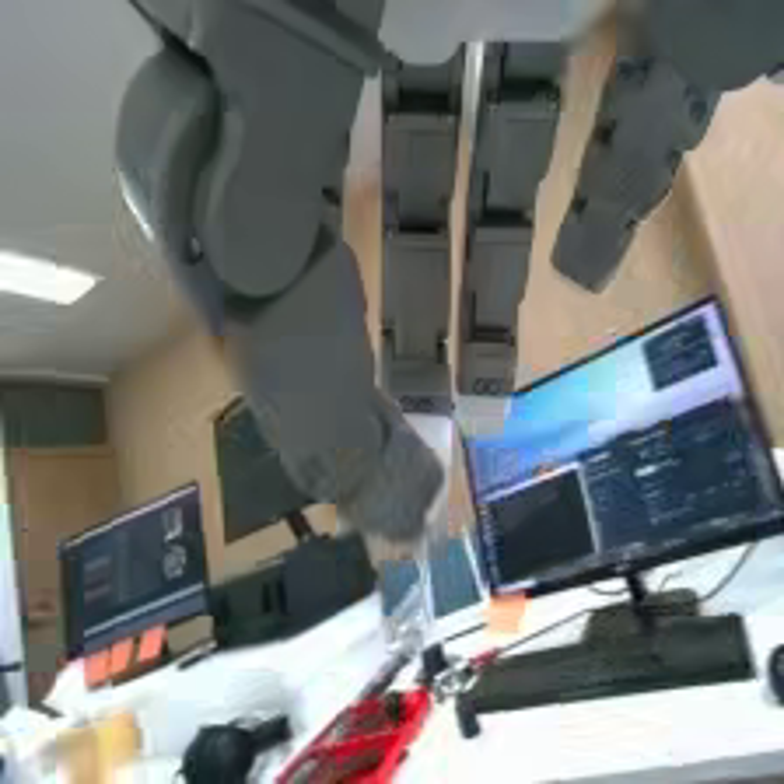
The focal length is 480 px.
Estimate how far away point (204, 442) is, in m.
3.825
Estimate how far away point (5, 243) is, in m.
3.006
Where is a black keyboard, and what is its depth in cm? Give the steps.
Position in the image: (694, 652)
Endpoints: (482, 679), (746, 645)
Apparent size = sqrt((746 - 482)^2 + (679 - 645)^2) = 266 px
Physical size: about 40.7 cm
Distance = focal length * physical size / apparent size = 480 * 40.7 / 266 = 73.4 cm
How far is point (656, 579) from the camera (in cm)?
103.4
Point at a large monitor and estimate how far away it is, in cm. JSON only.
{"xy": [649, 449], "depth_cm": 87.9}
